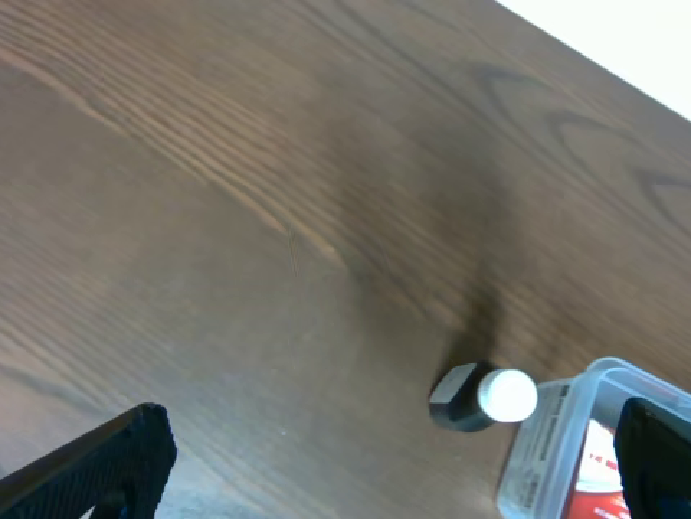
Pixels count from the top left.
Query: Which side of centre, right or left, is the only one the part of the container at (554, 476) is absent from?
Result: left
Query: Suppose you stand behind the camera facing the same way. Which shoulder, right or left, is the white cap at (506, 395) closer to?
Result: right
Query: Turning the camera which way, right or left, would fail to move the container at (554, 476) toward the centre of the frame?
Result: left
